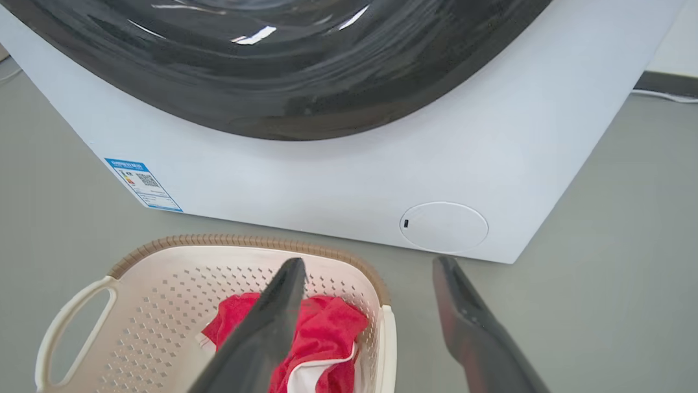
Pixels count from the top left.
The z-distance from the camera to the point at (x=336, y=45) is 241mm.
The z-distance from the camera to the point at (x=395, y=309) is 429mm.
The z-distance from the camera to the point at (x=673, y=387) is 338mm.
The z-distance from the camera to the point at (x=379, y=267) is 465mm.
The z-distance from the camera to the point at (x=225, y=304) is 427mm.
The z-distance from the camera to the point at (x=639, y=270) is 427mm.
